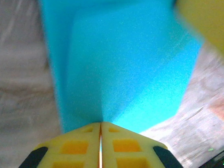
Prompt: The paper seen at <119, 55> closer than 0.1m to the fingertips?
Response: Yes

